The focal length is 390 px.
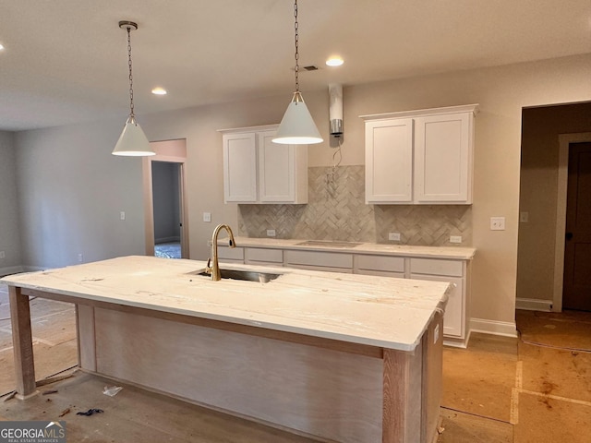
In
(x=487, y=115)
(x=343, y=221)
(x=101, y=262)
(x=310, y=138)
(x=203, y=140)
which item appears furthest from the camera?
(x=203, y=140)

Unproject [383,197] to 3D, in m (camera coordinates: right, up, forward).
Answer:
(0.89, 0.25, 3.96)

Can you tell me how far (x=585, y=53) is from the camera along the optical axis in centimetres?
338

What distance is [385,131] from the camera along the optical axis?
3.89 metres

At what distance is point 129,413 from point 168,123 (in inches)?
160

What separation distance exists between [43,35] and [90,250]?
437 cm

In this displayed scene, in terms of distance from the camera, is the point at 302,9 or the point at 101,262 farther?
the point at 101,262

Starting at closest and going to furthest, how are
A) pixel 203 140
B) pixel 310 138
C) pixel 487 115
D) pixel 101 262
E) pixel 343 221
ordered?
pixel 310 138, pixel 101 262, pixel 487 115, pixel 343 221, pixel 203 140

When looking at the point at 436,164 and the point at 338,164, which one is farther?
the point at 338,164

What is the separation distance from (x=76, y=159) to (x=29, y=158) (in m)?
1.30

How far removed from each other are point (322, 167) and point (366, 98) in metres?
0.89

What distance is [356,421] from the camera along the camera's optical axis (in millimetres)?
2086

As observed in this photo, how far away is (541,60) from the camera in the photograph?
11.6 feet

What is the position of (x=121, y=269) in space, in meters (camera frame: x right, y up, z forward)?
(-1.25, -0.35, 2.82)

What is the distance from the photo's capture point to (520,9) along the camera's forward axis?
2.55 m

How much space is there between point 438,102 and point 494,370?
252 centimetres

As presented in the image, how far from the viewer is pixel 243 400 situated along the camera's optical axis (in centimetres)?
241

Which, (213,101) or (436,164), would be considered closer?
(436,164)

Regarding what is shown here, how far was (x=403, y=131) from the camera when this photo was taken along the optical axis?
12.5 feet

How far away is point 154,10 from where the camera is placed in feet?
8.34

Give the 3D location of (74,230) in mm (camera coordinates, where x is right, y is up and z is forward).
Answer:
(-3758, -149, 6668)

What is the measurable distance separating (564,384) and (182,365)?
108 inches

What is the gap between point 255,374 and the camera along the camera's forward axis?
2350 mm
